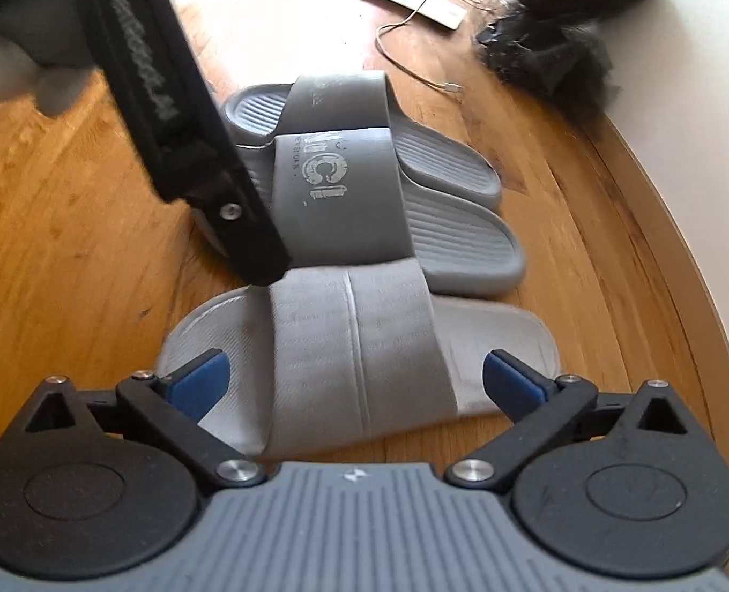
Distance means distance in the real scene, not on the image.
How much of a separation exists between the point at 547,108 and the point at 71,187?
760 millimetres

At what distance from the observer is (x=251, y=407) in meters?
0.205

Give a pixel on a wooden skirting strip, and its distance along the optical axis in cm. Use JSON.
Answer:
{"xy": [672, 265], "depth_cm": 45.8}

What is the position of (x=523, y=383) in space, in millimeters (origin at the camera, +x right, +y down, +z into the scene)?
(43, 25, 102)

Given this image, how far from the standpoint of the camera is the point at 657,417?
0.240 feet

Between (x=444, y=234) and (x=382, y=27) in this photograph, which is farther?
(x=382, y=27)

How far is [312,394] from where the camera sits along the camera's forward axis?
7.76 inches

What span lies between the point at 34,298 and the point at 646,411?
30.9 centimetres

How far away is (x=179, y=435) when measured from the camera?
68 millimetres

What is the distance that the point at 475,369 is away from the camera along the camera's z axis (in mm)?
270

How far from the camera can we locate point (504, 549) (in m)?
0.043

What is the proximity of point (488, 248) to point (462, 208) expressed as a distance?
0.046 m

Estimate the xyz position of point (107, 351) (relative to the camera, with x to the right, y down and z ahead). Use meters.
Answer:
(-0.155, 0.038, 0.207)

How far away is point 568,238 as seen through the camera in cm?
42.0

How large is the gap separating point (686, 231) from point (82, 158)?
741 mm

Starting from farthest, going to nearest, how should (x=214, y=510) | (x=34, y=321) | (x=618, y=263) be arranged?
(x=618, y=263) → (x=34, y=321) → (x=214, y=510)

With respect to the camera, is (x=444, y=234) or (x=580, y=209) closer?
(x=444, y=234)

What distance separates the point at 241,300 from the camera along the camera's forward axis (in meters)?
0.228
